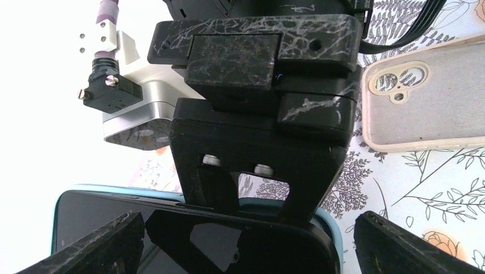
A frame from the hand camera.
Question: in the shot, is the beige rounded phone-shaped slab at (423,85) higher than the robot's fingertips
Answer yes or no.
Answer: Yes.

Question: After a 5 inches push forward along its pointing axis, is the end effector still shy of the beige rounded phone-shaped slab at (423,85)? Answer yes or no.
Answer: No.

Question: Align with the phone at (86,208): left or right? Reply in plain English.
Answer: To center on the phone at (86,208), the arm must translate left.

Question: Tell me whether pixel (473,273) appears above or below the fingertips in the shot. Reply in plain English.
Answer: Pixel (473,273) appears below the fingertips in the shot.

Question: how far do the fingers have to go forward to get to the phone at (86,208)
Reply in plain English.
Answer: In the pointing direction, the distance still to close between the jaws and the phone at (86,208) is 2.4 centimetres.

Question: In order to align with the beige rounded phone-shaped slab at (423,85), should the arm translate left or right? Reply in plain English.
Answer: With the gripper as reference, the beige rounded phone-shaped slab at (423,85) sits to the right.

